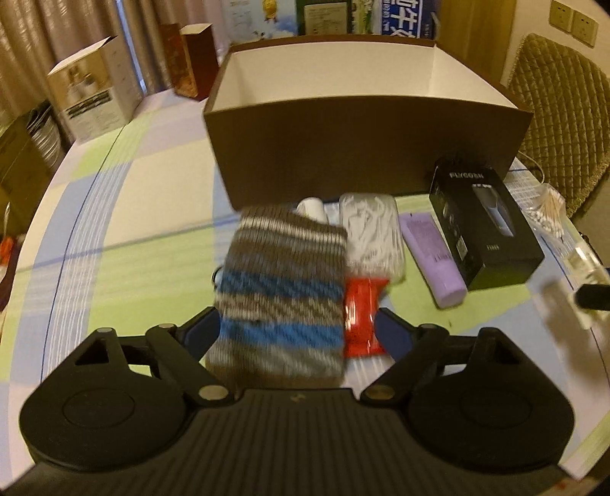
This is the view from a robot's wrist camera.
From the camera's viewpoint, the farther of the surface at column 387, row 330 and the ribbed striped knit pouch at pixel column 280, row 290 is the ribbed striped knit pouch at pixel column 280, row 290.
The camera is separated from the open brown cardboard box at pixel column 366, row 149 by 24.7 centimetres.
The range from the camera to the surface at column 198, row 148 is 38.2 centimetres.
